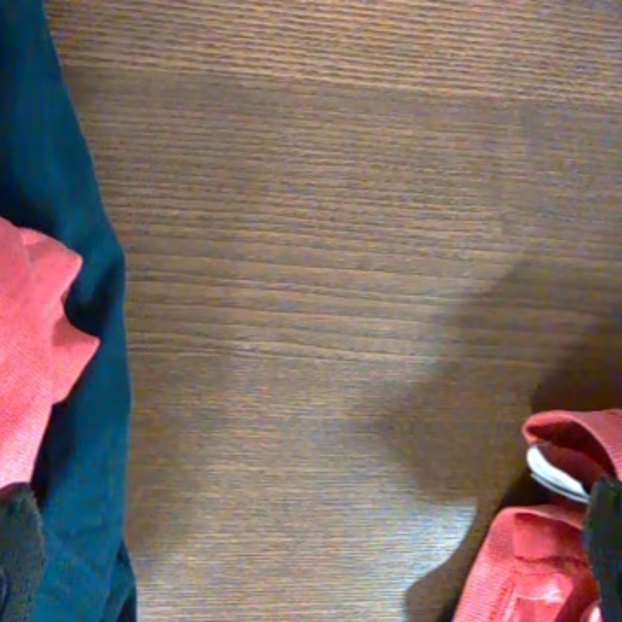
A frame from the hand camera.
Input: alignment move for the black garment at column 30, row 144 in cm? Answer in JSON. Use signs: + is right and down.
Output: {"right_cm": -8.7, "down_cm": -4.3}
Input: Estimate how much forward motion is left before the fingertips draw level with the black garment at column 30, row 144. Report lengths in cm. Answer in JSON.
Output: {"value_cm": 10.3}
